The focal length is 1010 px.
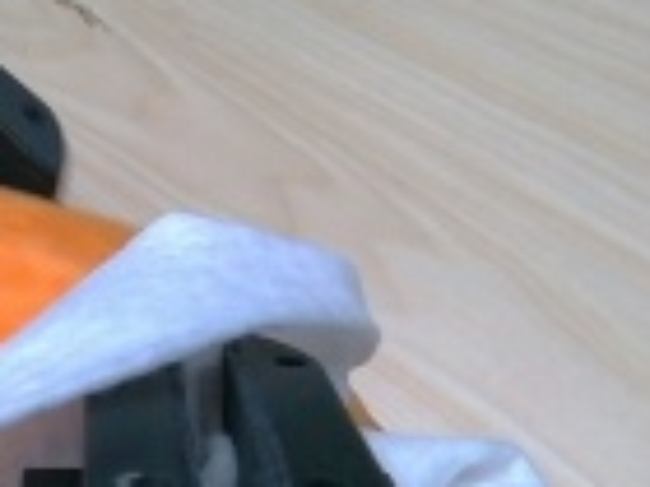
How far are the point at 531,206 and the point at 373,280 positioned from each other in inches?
1.91

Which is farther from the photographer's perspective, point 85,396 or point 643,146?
point 643,146

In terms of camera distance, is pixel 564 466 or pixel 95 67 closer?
pixel 564 466

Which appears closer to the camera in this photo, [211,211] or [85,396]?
[85,396]

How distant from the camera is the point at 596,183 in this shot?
29.2 cm

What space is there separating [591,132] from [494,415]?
0.353 feet

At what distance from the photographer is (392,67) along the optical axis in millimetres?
343

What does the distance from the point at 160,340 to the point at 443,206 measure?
7.87 inches

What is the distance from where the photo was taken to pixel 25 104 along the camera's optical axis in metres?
0.157

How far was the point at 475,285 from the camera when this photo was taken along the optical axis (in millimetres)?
265

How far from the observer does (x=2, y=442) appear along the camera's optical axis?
9.2 cm

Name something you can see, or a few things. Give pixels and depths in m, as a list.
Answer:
- folded white wet wipe [132,350]: 0.094 m

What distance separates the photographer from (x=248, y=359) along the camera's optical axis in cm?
10.2

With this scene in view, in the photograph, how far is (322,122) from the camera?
32.2 centimetres

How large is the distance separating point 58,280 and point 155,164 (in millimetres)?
194

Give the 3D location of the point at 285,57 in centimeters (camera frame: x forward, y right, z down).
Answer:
(35.3, -1.5, -6.2)

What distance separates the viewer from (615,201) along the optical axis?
286 millimetres

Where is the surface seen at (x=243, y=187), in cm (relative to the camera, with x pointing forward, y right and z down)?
(30.1, -2.4, -1.6)
